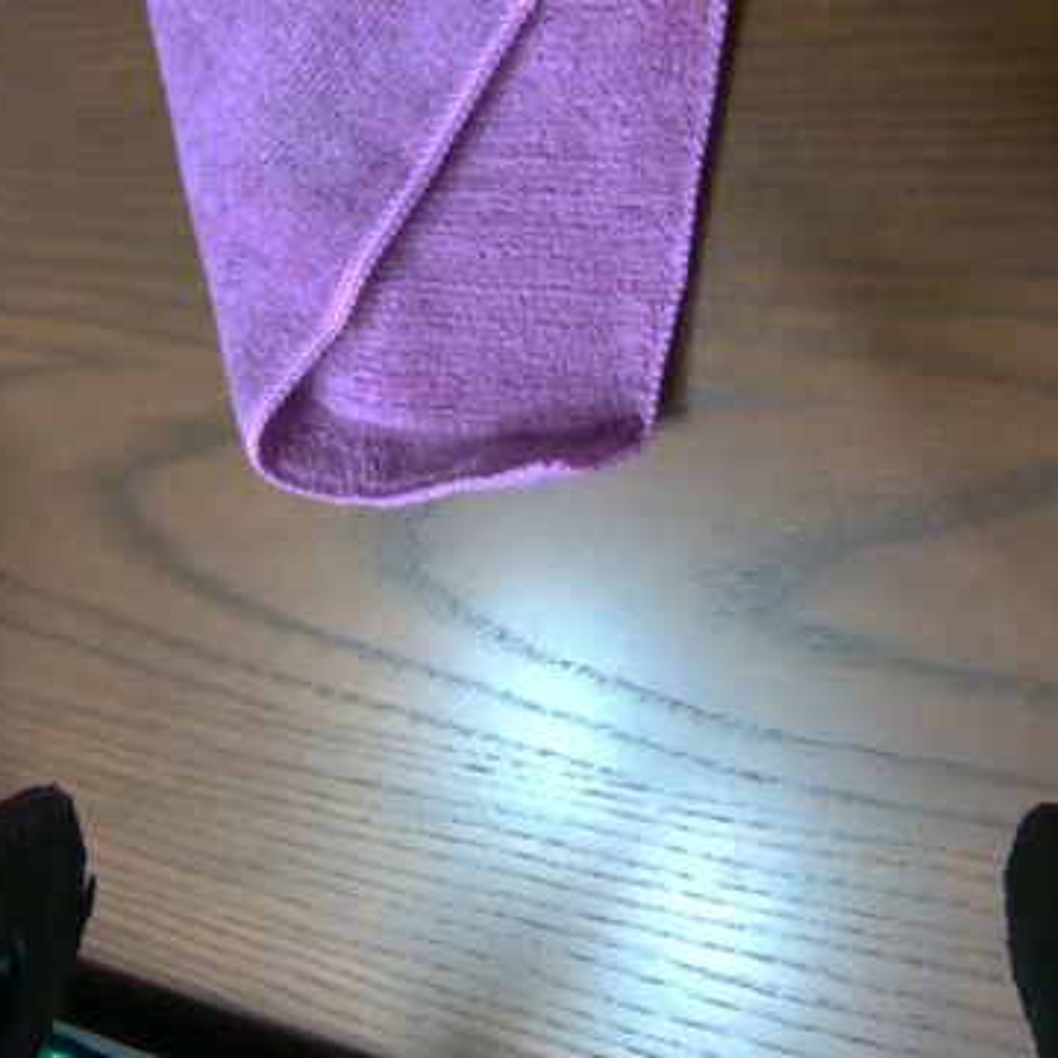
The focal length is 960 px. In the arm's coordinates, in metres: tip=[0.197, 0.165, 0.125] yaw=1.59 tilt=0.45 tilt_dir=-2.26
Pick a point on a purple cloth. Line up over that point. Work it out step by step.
Purple cloth: pixel (439, 145)
Going straight down, the gripper lands at: (745, 596)
Offset right in the image ≈ -0.071 m
Offset up in the image ≈ 0.103 m
Image right, in the arm's axes = (cos(yaw), sin(yaw)) = (cos(1.59), sin(1.59)) = (-0.019, 1.000)
Image up, in the arm's axes = (-sin(yaw), cos(yaw)) = (-1.000, -0.019)
Move = offset right × image right + offset up × image up = -0.071 × (-0.019, 1.000) + 0.103 × (-1.000, -0.019) = (-0.102, -0.073) m
Goal = tip + move = (0.197, 0.165) + (-0.102, -0.073) = (0.095, 0.092) m
Distance to move = √((-0.102)² + (-0.073)²) = 0.125 m
Lined up already (within 0.02 m)? 0.125 ≥ 0.02, so no
